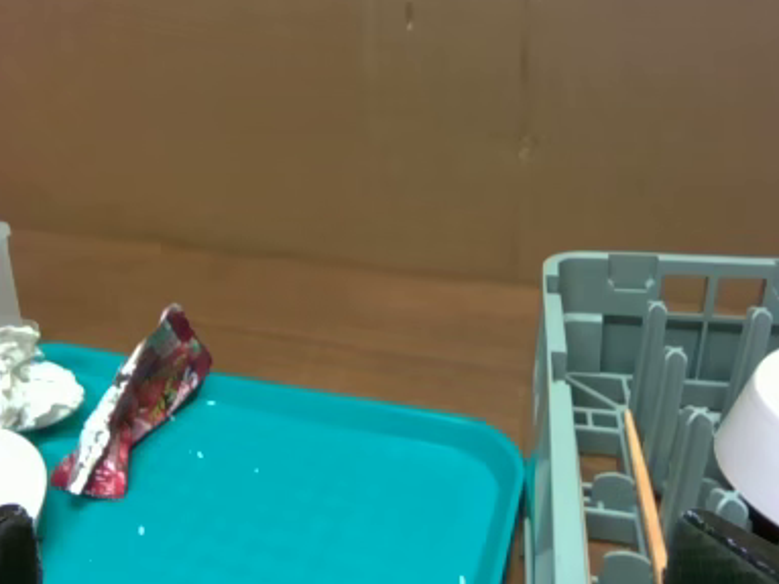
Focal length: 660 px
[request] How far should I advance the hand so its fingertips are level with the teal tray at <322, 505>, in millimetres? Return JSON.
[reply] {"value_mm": 215}
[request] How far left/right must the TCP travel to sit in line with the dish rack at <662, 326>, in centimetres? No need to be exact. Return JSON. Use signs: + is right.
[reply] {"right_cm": 18}
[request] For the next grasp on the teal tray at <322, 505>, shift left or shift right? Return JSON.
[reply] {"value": "left"}
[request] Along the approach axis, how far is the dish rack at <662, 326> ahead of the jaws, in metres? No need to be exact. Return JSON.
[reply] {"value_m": 0.28}
